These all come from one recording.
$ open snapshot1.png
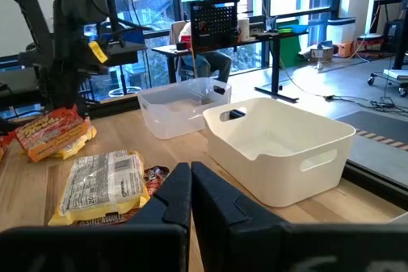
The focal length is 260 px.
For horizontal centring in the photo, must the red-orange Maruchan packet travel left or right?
Right
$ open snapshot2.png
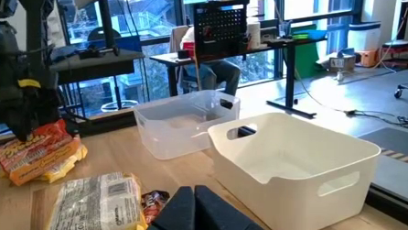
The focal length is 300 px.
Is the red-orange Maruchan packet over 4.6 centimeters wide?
Yes
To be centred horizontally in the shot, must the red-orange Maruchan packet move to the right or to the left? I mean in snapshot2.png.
Right
